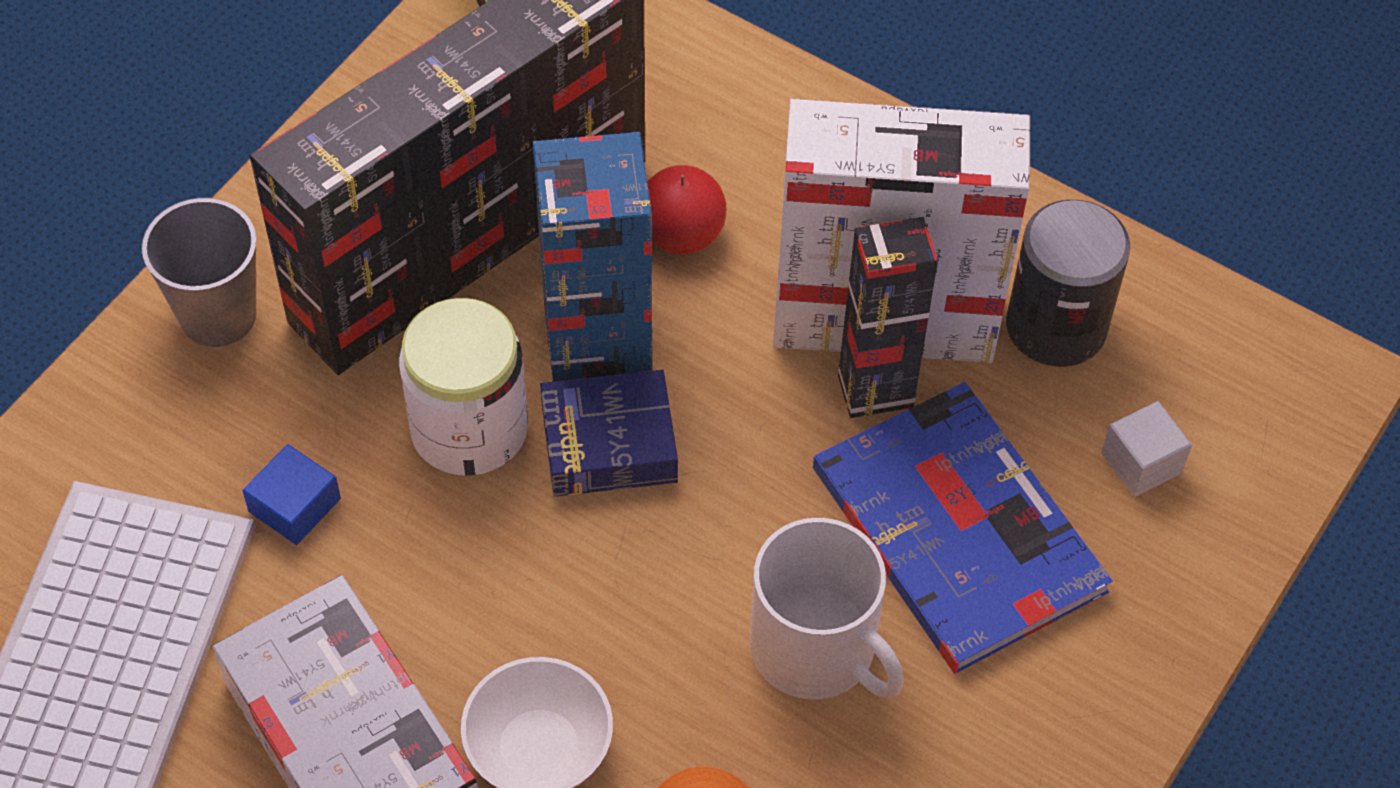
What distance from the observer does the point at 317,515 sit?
5.555 feet

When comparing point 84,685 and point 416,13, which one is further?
point 416,13

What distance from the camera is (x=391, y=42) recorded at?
6.340 feet

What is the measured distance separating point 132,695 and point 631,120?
55.0cm

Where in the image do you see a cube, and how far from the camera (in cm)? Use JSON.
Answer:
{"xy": [1146, 448], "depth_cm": 169.6}

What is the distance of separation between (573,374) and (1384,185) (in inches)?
54.96

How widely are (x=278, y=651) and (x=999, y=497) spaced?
500 millimetres

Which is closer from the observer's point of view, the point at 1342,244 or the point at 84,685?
the point at 84,685

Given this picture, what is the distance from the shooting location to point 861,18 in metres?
2.944

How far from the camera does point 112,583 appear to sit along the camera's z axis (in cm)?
165.5

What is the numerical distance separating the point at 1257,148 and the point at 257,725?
5.408ft

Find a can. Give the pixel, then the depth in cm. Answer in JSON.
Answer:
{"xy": [1067, 282], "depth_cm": 168.9}

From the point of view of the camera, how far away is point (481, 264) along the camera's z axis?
1802 mm

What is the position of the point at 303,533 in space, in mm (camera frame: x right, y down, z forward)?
(-272, 96, 1690)

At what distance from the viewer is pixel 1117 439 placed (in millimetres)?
1705

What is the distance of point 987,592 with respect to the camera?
5.450 ft

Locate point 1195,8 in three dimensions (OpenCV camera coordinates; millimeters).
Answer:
(595, -463, 2960)

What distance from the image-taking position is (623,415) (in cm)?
171.5

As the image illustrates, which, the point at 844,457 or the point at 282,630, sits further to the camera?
the point at 844,457
